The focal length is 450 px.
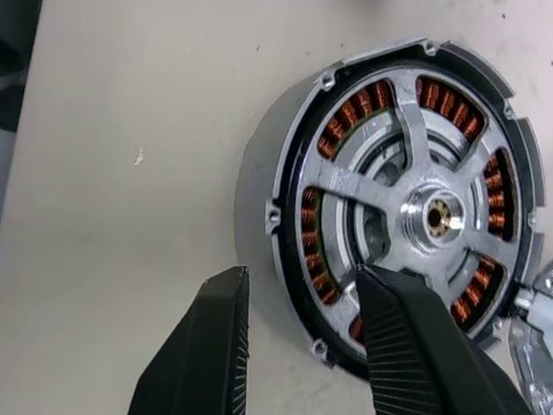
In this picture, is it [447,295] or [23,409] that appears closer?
[23,409]

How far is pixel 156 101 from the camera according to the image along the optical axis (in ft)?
0.390

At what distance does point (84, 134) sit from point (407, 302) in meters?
0.085

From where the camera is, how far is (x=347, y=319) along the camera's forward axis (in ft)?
0.404

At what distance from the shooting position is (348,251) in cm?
12.4

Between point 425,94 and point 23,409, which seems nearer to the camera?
point 23,409

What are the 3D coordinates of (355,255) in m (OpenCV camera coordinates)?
(0.022, 0.013, 0.125)

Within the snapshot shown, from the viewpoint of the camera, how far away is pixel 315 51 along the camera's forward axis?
0.470ft

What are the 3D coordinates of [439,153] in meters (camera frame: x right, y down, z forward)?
(0.048, -0.016, 0.137)

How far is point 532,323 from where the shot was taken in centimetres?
13.3

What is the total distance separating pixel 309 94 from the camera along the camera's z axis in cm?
11.5

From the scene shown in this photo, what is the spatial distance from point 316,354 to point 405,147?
0.063 m

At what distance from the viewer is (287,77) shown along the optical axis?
0.139m

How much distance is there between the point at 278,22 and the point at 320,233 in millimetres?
64

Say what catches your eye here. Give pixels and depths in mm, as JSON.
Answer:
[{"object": "spoked rotor", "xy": [428, 211], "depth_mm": 127}]

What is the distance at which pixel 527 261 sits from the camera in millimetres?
142

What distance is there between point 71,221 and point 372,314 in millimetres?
75
